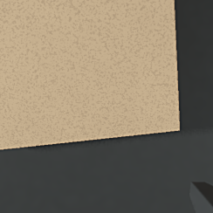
distance from camera to the box seen at x=38, y=31 in centimeters? No need to be exact. Reply in plain English. The box seen at x=38, y=31 is at a depth of 23 centimeters.
Depth estimate for pixel x=44, y=203, please. Measure in centimeters. No need to be exact. Reply in plain English. Pixel x=44, y=203 lies at roughly 35 centimeters from the camera.
Compute the norm of the vector from pixel x=174, y=209 to the box seen at x=38, y=31. Measure in centimeters. No need to be exact. Reply in plain English. A string stretched from pixel x=174, y=209 to the box seen at x=38, y=31 would measure 24 centimeters.
Please compare pixel x=104, y=88 and pixel x=174, y=209 and say which is nearer to the camera. Reply in plain English. Comparing pixel x=104, y=88 with pixel x=174, y=209, the nearer to the camera is pixel x=104, y=88.
Give me the depth of pixel x=22, y=71. Measure in centimeters. No need to be exact. Reply in plain English. Measured from the camera, pixel x=22, y=71 is 24 centimeters away.
How far off is pixel x=127, y=21 from whoever took this picture in centimeters? No need to be exact. Reply in plain English. The depth of pixel x=127, y=21 is 23 centimeters.
Work out how far pixel x=103, y=72 is from the camera's viewpoint. Measure in centimeters. No need to be exact. Reply in plain English. From the viewpoint of this photo, pixel x=103, y=72 is 24 centimeters away.
